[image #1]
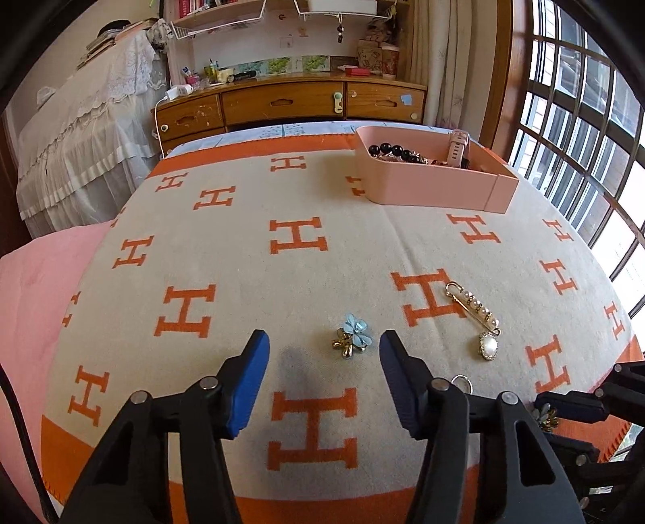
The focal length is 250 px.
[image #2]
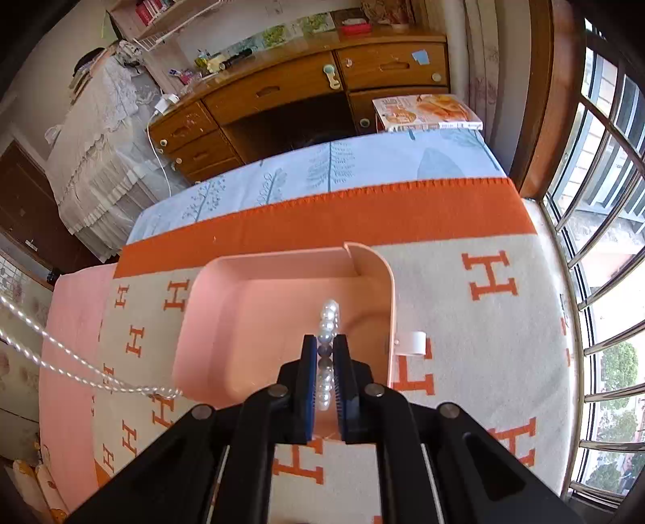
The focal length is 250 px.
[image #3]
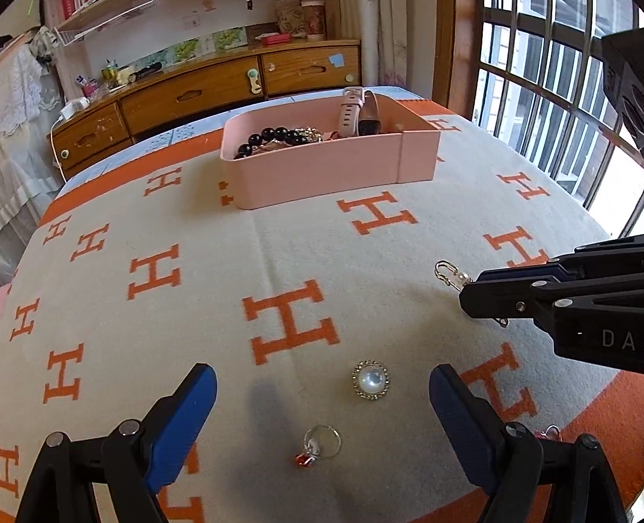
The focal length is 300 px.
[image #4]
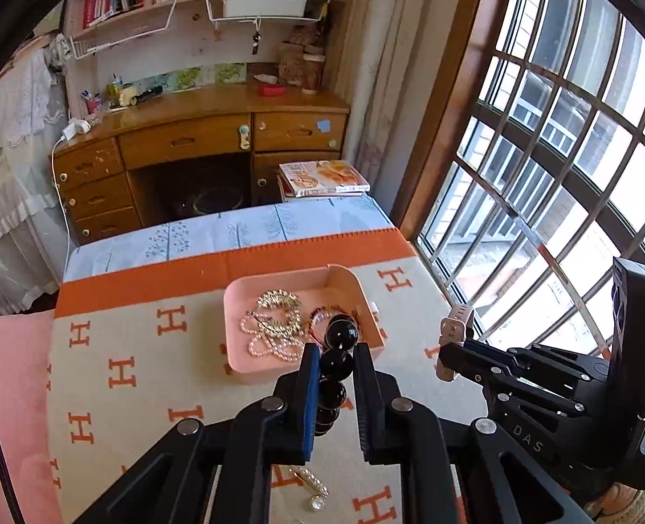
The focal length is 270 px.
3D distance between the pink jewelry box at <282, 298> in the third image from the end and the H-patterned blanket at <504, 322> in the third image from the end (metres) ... 0.195
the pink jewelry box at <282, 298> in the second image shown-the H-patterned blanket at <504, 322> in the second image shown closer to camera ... H-patterned blanket
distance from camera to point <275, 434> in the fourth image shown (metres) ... 0.065
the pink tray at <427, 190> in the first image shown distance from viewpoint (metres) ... 0.217
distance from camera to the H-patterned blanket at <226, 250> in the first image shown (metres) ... 0.195
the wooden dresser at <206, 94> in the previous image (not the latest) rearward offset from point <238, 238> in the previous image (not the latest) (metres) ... 0.601
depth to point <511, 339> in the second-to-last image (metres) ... 0.138
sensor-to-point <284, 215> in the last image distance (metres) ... 0.511
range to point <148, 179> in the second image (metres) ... 0.886
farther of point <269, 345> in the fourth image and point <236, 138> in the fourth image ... point <236, 138> in the fourth image
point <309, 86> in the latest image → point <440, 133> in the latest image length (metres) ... 0.576
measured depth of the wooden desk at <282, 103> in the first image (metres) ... 0.797
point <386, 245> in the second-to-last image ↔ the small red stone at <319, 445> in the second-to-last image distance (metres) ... 0.130
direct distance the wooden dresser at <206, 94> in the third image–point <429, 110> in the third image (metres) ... 0.762
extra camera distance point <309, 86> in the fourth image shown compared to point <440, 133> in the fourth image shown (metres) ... 0.245
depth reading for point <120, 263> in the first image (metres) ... 0.190
